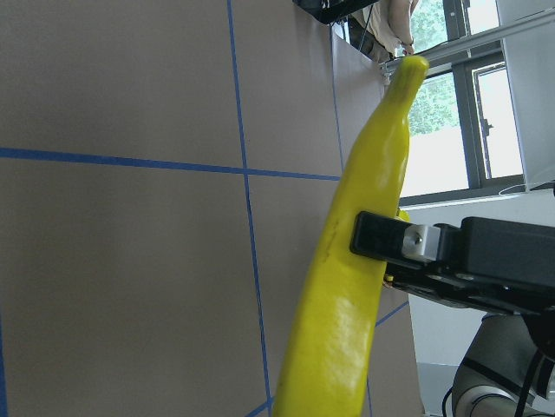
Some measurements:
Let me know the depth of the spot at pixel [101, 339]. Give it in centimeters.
45.6 centimeters

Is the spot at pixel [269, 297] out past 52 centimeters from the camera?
yes

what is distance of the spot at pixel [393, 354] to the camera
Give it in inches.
46.6 inches

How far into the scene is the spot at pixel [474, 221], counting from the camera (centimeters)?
18.6 centimeters

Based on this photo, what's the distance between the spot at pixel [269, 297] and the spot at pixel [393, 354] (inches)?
25.2 inches

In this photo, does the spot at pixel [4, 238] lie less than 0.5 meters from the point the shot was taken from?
yes

